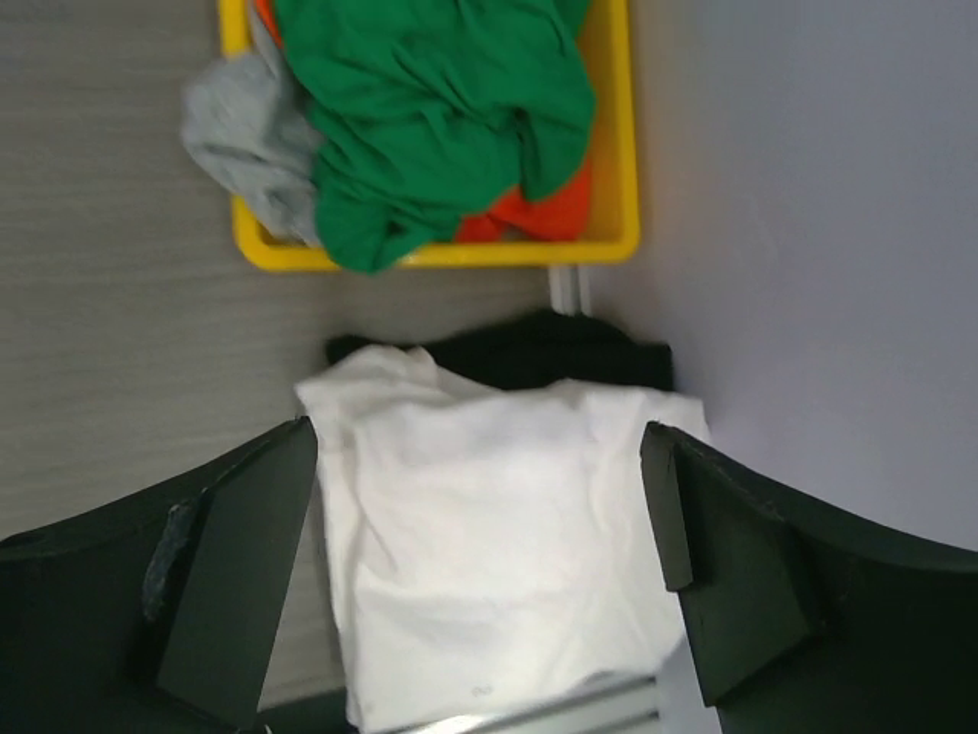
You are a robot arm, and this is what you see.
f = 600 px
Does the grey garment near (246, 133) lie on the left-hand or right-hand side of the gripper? left
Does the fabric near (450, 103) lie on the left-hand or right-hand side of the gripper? left
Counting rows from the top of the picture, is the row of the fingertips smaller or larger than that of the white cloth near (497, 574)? smaller
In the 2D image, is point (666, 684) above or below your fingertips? below
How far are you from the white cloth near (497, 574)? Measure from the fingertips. 8.6 in
